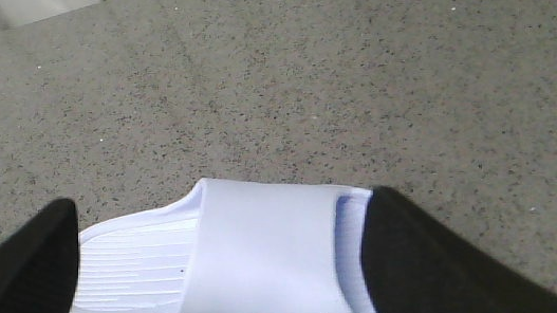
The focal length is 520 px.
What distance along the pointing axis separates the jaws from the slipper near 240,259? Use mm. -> 123
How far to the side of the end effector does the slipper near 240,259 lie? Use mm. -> 10 right
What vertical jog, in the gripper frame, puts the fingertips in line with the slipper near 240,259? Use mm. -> 107 down
